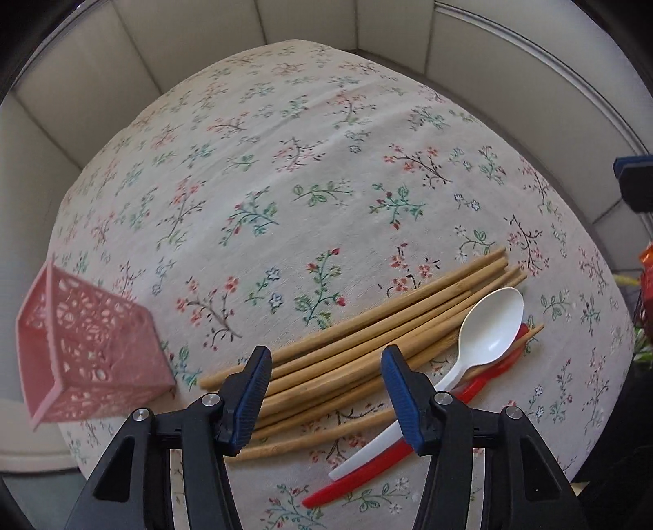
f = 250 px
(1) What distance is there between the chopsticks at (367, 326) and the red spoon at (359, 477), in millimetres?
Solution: 96 millimetres
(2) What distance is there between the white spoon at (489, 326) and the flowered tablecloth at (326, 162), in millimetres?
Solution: 175 millimetres
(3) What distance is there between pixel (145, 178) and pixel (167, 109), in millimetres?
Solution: 170 millimetres
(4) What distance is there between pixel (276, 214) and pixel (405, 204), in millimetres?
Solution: 98 millimetres
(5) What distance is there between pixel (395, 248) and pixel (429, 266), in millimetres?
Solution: 27 millimetres
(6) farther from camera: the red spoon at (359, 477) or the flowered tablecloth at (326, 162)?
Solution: The flowered tablecloth
